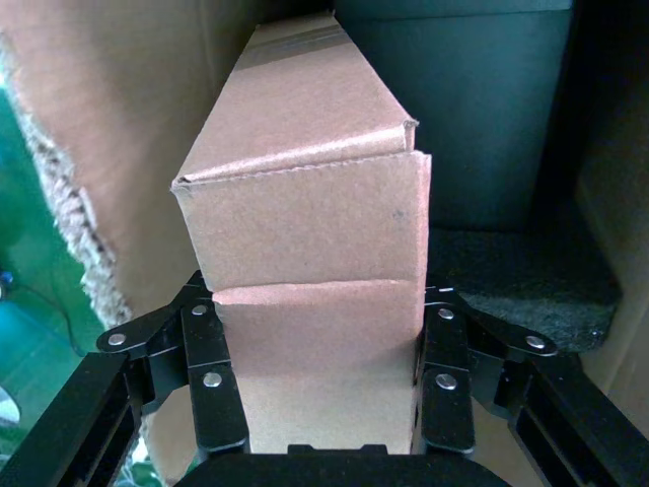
| less depth (the point at x=35, y=364 vs the small box at x=314, y=244) | the small box at x=314, y=244 |
| range to the point at x=491, y=162 | 364 millimeters |
| the point at x=572, y=187 depth estimate | 440 millimeters |
| estimated 3D distance, the small box at x=314, y=244 to the point at x=428, y=439 | 52 millimeters |
| the point at x=107, y=212 z-depth | 209 millimeters |
| the point at x=636, y=44 camera depth | 339 millimeters |
